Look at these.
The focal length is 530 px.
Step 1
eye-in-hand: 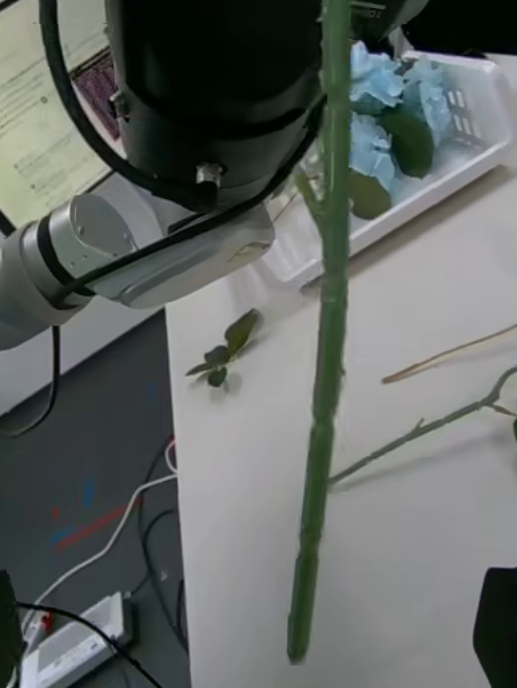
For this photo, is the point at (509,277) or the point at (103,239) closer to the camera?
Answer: the point at (103,239)
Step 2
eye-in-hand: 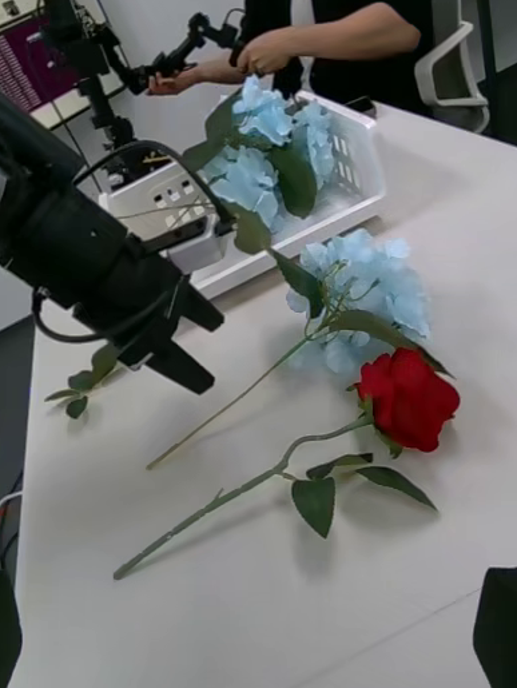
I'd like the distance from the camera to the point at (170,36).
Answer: 209.3 cm
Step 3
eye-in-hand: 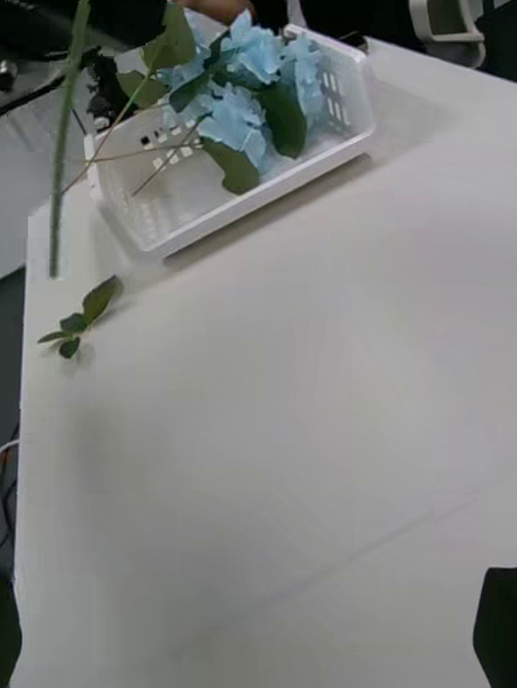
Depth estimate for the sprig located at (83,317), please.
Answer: 65.5 cm
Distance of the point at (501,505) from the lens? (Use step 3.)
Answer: 34.4 cm
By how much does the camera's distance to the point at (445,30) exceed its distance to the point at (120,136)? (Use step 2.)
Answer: 27.2 cm
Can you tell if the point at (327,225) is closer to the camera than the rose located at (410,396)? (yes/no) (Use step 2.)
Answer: no
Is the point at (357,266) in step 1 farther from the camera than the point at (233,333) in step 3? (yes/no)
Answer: yes
